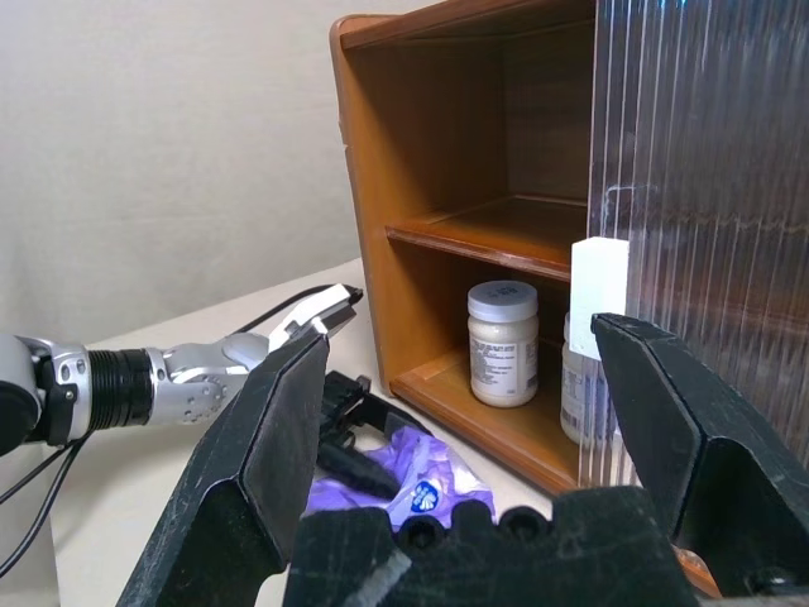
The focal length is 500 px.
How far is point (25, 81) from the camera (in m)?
0.65
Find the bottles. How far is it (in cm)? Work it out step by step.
Pixel: (502, 342)
Edge pixels: (503, 280), (503, 406)
Size in pixels = 406 - 280 = 126 px
True size: about 9.9 cm
Depth = focal length * true size / size in pixels = 500 * 9.9 / 126 = 39.3 cm
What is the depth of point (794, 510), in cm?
5.7
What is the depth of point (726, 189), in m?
0.20
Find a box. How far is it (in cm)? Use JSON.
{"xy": [417, 473], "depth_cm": 30.0}
